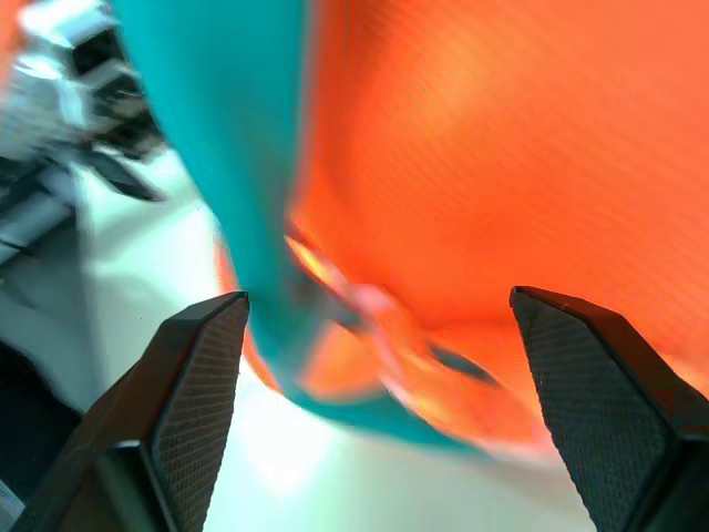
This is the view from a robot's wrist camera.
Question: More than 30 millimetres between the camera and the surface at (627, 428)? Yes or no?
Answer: Yes

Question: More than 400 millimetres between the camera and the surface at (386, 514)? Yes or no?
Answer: No

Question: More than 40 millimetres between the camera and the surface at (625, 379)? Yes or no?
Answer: Yes

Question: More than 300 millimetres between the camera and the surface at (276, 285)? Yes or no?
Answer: No

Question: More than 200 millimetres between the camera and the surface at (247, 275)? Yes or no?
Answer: No

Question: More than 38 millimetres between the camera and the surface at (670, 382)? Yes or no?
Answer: Yes

